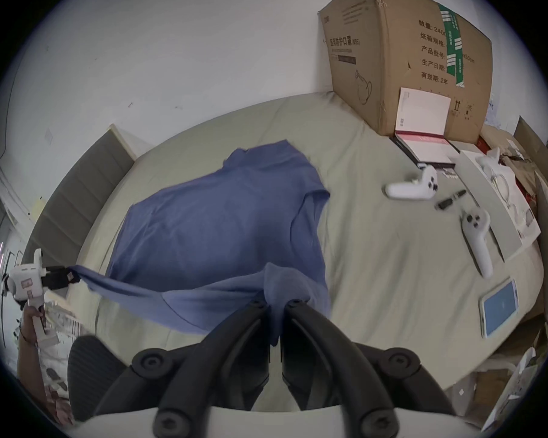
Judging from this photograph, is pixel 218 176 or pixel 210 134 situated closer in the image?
pixel 218 176

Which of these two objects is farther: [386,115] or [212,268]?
[386,115]

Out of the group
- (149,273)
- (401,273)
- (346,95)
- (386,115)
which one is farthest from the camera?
(346,95)

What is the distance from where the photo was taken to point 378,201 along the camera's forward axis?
286mm

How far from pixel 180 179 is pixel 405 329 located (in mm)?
675

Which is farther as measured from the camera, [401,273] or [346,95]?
[346,95]

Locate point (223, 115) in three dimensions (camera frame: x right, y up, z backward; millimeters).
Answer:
(-302, 621, -876)

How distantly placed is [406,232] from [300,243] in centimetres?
18.8

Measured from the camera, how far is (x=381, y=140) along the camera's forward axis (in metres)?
0.396

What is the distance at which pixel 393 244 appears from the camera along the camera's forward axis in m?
0.233

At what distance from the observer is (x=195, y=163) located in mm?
550

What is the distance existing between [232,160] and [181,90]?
80.5cm

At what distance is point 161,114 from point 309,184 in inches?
45.16

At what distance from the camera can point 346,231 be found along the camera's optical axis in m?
0.268

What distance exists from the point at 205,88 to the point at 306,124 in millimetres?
709

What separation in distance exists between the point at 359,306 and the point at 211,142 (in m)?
0.716

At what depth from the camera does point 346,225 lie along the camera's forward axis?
0.900 ft

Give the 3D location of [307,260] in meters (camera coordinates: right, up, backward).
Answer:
(0.051, -0.063, -0.252)

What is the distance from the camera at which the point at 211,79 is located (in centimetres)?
71.9

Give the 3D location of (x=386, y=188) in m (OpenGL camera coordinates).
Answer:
(0.221, 0.061, -0.289)

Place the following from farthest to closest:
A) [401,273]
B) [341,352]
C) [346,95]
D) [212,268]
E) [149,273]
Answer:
[346,95]
[149,273]
[212,268]
[401,273]
[341,352]

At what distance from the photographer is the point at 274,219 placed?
0.311 meters

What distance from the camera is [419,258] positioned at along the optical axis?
0.670ft
